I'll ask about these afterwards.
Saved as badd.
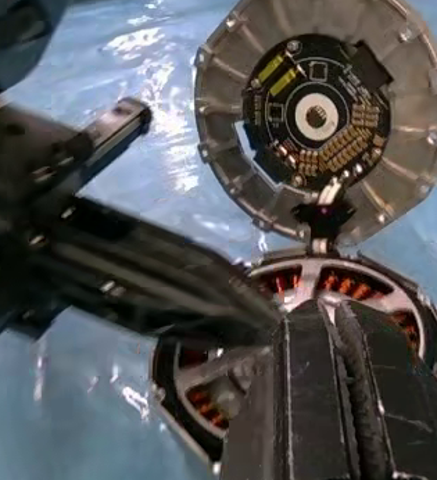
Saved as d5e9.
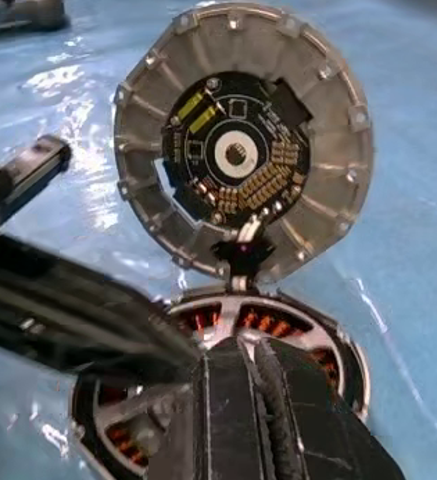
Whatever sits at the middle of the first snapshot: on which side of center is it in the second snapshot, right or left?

left

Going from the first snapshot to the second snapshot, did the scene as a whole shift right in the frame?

no

